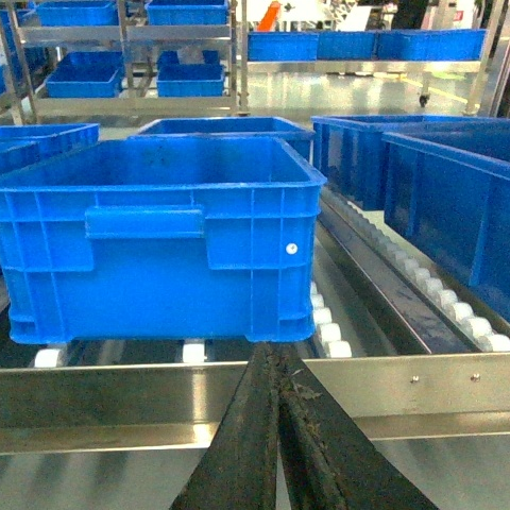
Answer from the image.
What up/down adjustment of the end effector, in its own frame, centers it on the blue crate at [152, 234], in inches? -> 3.7 down
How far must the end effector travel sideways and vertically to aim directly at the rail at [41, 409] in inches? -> 7.2 to the left and 9.4 down
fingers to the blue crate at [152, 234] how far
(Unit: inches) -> 11.1
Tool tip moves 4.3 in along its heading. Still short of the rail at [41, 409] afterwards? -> yep
